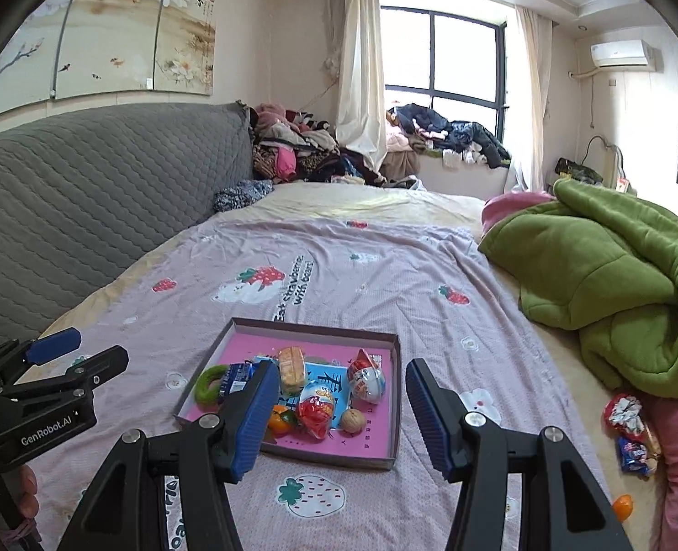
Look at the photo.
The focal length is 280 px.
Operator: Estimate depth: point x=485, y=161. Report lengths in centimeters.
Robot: 234.2cm
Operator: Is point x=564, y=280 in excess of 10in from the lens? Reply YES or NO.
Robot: YES
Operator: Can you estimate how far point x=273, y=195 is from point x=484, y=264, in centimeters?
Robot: 113.3cm
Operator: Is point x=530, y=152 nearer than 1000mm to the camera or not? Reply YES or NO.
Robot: NO
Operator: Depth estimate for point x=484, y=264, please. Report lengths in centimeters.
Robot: 67.2cm
